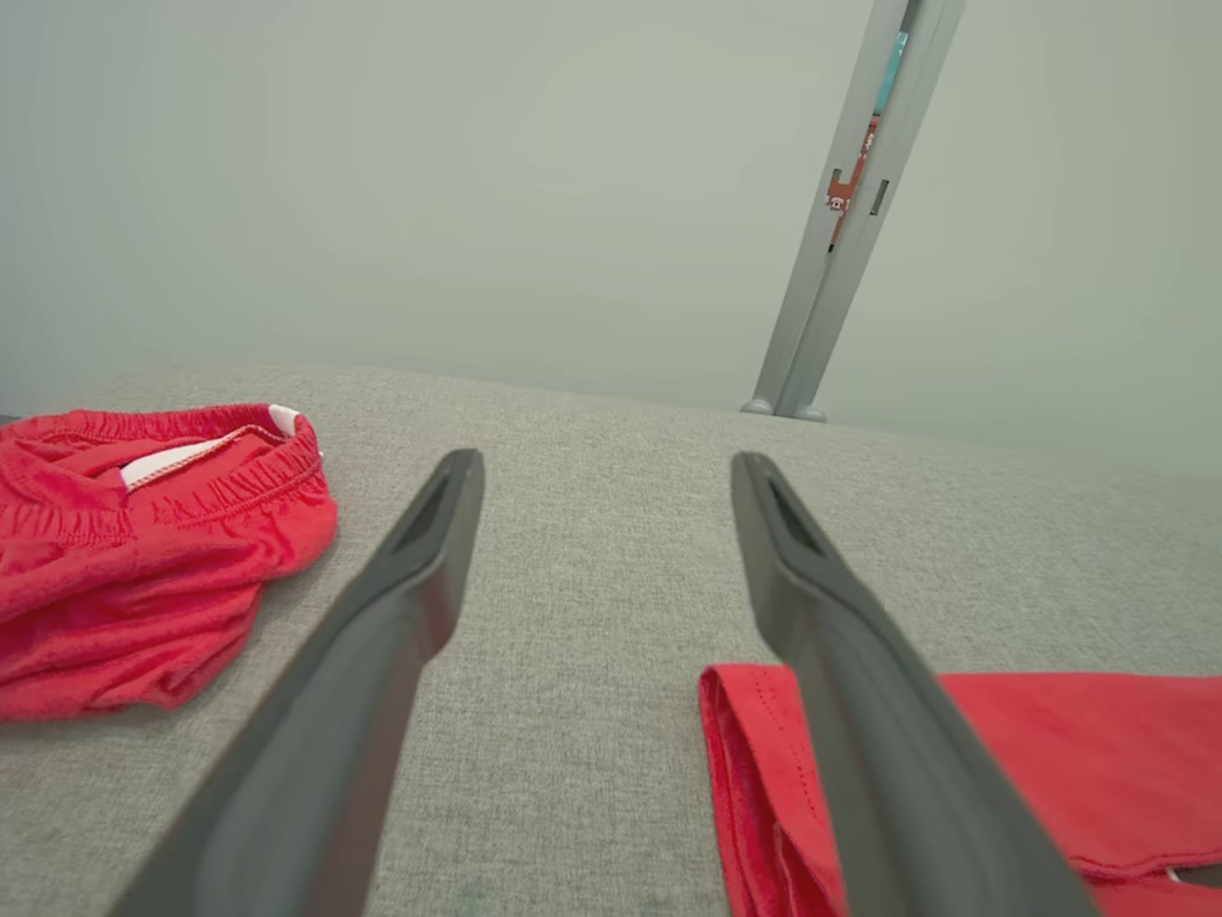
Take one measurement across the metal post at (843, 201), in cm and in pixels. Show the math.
Real size ≈ 7.7 cm
Edge pixels: (817, 193), (886, 216)
Size in the image = √((886 - 817)² + (216 - 193)²) = 73 px
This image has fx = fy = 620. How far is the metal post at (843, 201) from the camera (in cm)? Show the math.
Distance from the camera = focal length · real size / size in the image = 620 · 7.7 / 73 = 65.4 cm
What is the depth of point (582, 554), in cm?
27.1
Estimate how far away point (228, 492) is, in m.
0.237
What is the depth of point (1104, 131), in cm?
58.2
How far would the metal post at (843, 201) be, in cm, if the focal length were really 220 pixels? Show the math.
Distance from the camera = focal length · real size / size in the image = 220 · 7.7 / 73 = 23.2 cm
